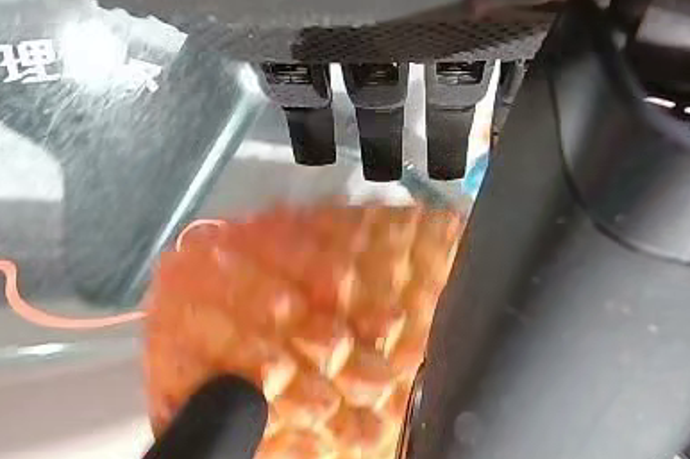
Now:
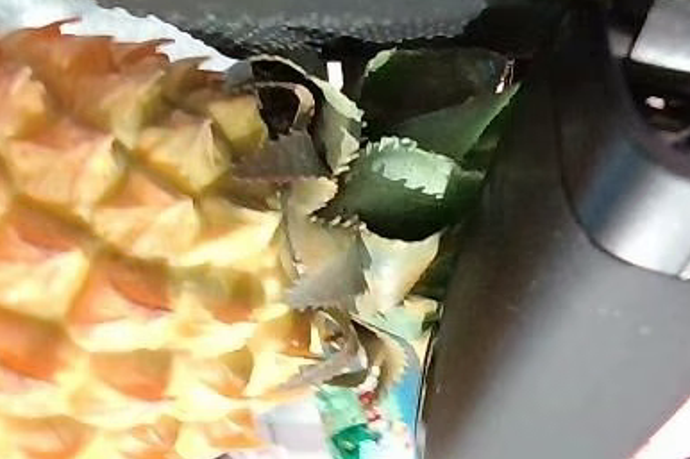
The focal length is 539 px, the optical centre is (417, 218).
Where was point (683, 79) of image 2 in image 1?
on the gripper
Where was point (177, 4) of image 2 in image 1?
on the gripper
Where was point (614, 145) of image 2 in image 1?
on the gripper
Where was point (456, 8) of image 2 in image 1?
on the gripper
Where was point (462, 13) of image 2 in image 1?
on the gripper
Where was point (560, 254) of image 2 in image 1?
on the gripper
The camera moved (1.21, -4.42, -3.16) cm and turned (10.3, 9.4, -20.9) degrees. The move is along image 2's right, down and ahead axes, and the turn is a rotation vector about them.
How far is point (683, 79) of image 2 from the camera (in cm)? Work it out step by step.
In image 1: it moves with the camera, so can't triangulate
Depth by eye ≈ 5.4 cm
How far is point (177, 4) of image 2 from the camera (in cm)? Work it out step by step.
In image 1: it moves with the camera, so can't triangulate
Depth by eye ≈ 6.0 cm
